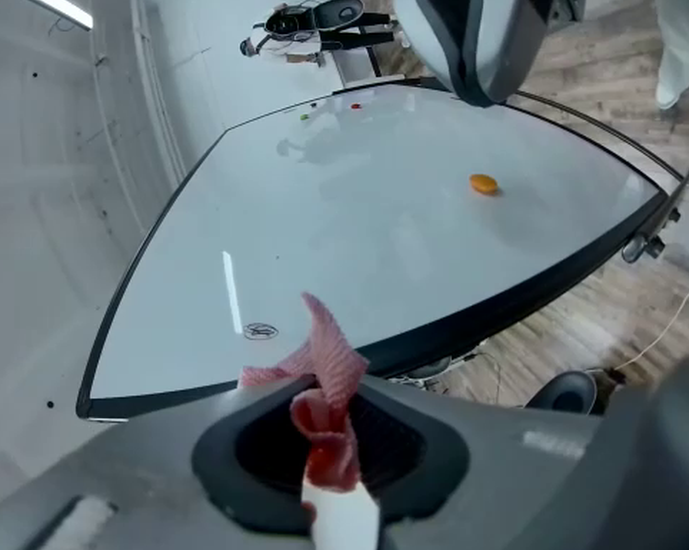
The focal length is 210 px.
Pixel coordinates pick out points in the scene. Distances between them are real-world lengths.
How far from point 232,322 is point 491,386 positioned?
102.32 inches

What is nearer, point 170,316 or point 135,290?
point 170,316

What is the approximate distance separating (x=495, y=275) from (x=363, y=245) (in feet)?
0.345

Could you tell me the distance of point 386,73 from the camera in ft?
6.515

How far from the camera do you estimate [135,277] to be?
211mm

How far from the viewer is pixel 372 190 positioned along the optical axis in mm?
235

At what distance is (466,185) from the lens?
0.716 ft

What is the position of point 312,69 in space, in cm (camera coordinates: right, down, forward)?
(-30.1, -239.9, 189.2)

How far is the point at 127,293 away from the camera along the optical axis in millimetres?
193

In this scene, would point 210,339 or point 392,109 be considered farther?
point 392,109

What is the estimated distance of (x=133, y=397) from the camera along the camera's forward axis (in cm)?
11.2

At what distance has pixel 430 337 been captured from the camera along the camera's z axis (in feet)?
0.413

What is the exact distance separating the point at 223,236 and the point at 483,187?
0.964 ft

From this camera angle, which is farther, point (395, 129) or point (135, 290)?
point (395, 129)

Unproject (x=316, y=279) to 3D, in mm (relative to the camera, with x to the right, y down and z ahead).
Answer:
(-22, 3, 168)

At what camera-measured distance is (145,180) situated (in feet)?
6.244

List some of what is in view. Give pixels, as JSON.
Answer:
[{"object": "crumpled pink-red cloth", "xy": [325, 375]}]

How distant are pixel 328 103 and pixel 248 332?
2.916 feet
